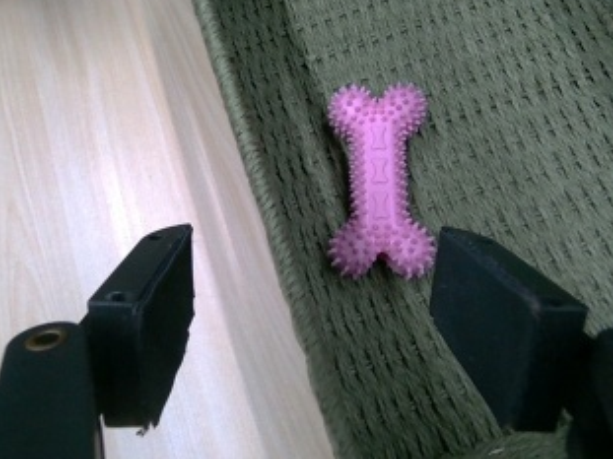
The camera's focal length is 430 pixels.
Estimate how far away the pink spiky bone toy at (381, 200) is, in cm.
26.0
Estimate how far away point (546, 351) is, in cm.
6.8
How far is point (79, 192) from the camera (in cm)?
29.7
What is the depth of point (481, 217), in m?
0.26
